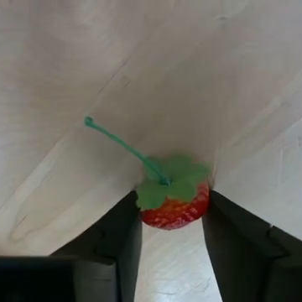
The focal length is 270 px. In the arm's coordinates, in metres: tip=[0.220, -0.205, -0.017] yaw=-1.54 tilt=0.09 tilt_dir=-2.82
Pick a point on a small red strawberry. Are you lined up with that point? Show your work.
Small red strawberry: at (175, 208)
Going straight down, the gripper lands at: (165, 201)
Gap right in the image ≈ 0.002 m
Gap up in the image ≈ 0.006 m, ignoring height (the point only appears below the landing spot because of the viewpoint)
Image right, in the arm's axes = (cos(yaw), sin(yaw)) = (cos(-1.54), sin(-1.54)) = (0.031, -1.000)
Image up, in the arm's axes = (-sin(yaw), cos(yaw)) = (1.000, 0.031)
Move = gap right × image right + gap up × image up = 0.002 × (0.031, -1.000) + 0.006 × (1.000, 0.031) = (0.006, -0.002) m
Goal = tip + move = (0.220, -0.205) + (0.006, -0.002) = (0.226, -0.207) m
Length of the move = √(0.006² + (-0.002)²) = 0.006 m
Lined up (within 0.02 m)? 0.006 < 0.02, so yes
